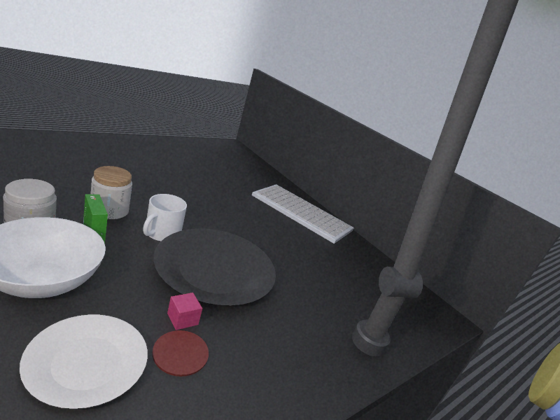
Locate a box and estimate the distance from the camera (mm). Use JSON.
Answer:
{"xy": [95, 215], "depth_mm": 744}

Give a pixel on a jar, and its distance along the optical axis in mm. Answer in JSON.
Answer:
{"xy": [113, 190], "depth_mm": 853}

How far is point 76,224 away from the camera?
740mm

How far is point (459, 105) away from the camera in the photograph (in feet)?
2.00

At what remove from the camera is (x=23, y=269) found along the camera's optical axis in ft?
2.25

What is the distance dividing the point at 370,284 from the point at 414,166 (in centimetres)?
33.3

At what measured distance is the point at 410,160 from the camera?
1.04 m

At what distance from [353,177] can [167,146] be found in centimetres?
64.9

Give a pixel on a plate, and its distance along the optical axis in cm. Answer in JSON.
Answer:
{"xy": [214, 267], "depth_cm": 84.5}

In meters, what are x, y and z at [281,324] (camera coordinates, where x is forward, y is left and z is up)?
(0.755, -0.002, -0.220)

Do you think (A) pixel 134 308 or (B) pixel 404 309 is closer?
(A) pixel 134 308

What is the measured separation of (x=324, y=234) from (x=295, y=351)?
0.45 meters

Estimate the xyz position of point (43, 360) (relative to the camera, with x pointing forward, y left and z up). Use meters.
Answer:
(0.545, 0.328, -0.209)

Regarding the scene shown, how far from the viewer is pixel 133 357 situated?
58.7cm

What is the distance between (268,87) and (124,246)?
883 millimetres

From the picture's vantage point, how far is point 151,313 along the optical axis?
27.05 inches

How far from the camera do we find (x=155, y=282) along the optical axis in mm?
757

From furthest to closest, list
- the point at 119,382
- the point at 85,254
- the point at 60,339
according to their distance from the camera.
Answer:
the point at 85,254
the point at 60,339
the point at 119,382

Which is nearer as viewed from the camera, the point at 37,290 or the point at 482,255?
the point at 37,290

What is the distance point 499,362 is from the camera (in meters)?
1.85

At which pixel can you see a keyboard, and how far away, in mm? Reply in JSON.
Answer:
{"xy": [304, 213], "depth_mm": 1173}
